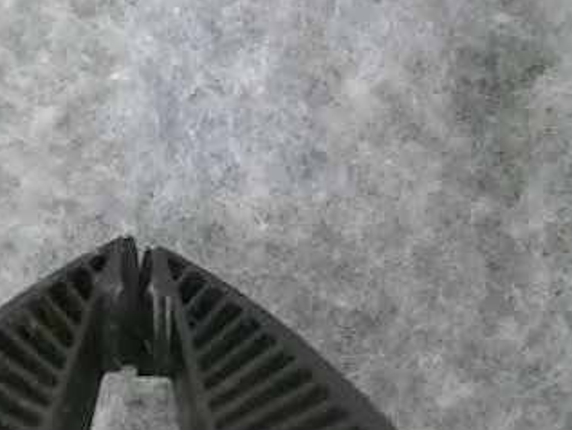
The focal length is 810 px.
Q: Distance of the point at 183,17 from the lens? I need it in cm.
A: Roughly 13.4 centimeters from the viewpoint.
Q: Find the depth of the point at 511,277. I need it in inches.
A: 6.0 inches, roughly.
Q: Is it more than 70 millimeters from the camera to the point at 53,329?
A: yes
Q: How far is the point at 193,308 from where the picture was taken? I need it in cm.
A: Depth: 11.4 centimeters.
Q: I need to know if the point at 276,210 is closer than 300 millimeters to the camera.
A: yes
